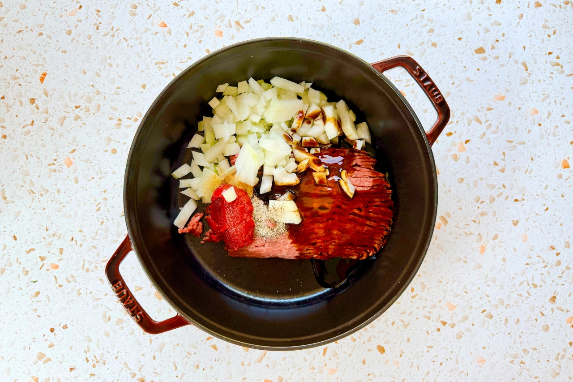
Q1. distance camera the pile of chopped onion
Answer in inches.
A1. 13.9 in

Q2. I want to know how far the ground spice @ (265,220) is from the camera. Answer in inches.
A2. 13.7 in

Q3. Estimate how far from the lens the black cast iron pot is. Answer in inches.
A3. 14.7 in

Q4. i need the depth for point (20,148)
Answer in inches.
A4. 14.5 in

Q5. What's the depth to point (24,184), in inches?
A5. 14.5 in

